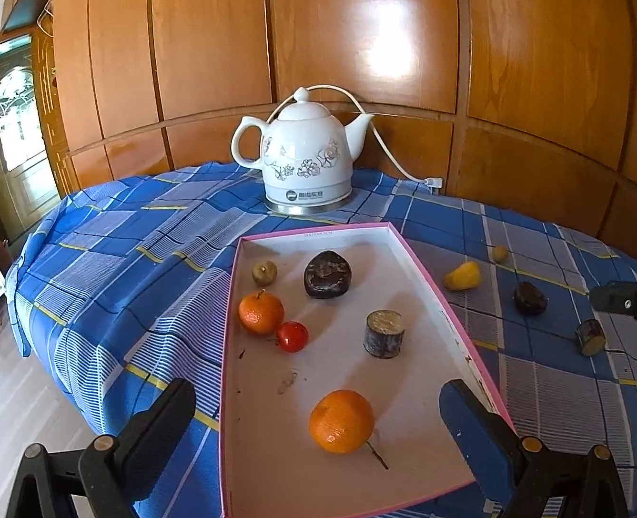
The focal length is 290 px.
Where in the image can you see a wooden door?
(10, 138)

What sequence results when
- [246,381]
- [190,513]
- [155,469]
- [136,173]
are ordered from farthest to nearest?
[136,173], [246,381], [190,513], [155,469]

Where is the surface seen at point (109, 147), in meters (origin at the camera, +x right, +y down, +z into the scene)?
(-0.761, -0.442, 0.825)

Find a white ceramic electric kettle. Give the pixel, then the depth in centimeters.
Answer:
(303,162), 41.2 centimeters

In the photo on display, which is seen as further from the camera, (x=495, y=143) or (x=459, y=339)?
(x=495, y=143)

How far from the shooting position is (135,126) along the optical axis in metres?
0.738

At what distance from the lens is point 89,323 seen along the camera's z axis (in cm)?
26.1

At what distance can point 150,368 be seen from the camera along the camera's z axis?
0.222 meters

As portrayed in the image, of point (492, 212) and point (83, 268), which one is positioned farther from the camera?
point (492, 212)

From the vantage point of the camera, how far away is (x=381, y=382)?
0.208 m

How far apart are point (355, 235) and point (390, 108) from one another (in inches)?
12.77

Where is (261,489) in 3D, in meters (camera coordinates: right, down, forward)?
(-0.036, 0.144, 0.140)

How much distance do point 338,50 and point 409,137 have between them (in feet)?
0.747

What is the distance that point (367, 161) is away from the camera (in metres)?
0.591

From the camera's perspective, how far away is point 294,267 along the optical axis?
13.16 inches

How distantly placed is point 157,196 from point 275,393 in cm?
60.5

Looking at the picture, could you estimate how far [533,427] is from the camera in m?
0.158

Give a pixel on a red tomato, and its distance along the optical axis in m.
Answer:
(292, 336), 0.224 m

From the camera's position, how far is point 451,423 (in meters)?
0.088

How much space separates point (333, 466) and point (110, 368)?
0.214m

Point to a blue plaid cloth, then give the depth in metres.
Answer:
[119, 267], 0.341 metres

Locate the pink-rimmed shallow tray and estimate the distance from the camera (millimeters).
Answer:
(458,339), 214 millimeters
